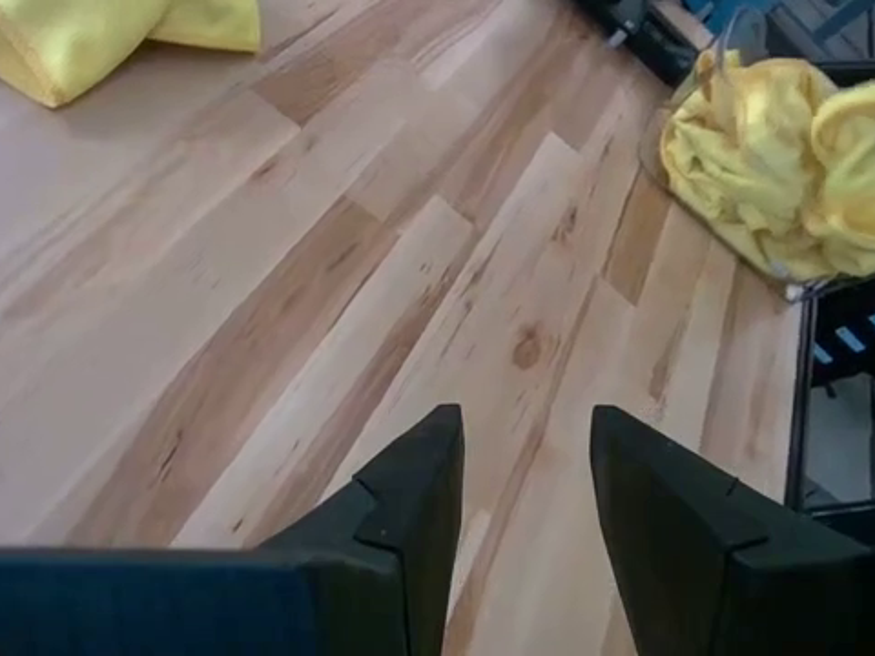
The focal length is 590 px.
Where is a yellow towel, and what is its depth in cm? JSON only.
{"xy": [781, 164], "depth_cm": 48.6}
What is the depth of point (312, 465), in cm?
29.1
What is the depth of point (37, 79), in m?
0.282
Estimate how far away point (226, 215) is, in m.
0.318
